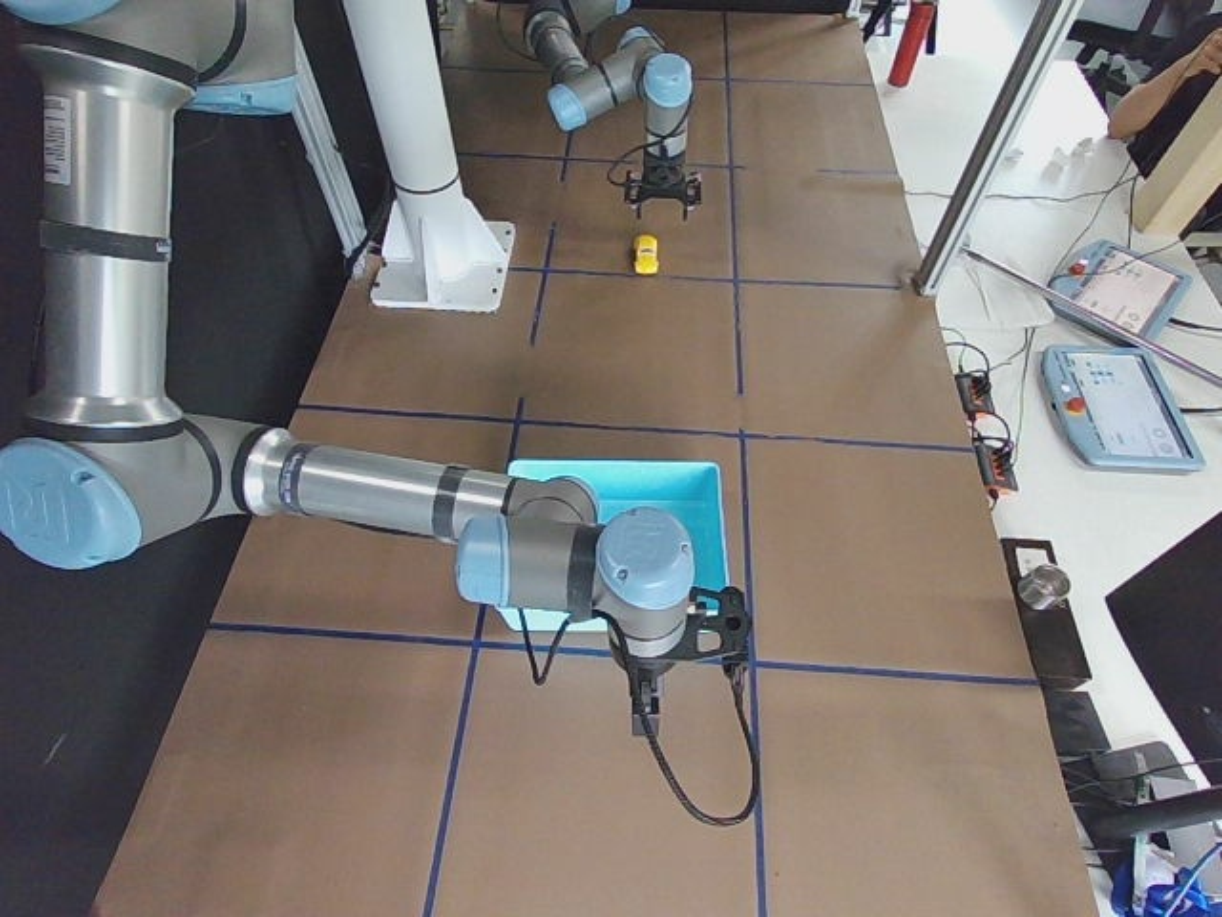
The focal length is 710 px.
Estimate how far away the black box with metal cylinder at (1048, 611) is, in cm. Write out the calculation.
Edges: (1030, 540), (1067, 682)
Actual size ≈ 22.6 cm
Size in the image = √((1067 - 1030)² + (682 - 540)²) = 147 px
Depth = focal length · actual size / size in the image = 710 · 22.6 / 147 = 109.2 cm
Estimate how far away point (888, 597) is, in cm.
106.6
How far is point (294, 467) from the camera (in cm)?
71.6
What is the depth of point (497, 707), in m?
0.974
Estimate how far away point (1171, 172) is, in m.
1.636
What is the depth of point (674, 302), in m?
1.430
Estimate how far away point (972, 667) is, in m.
1.004
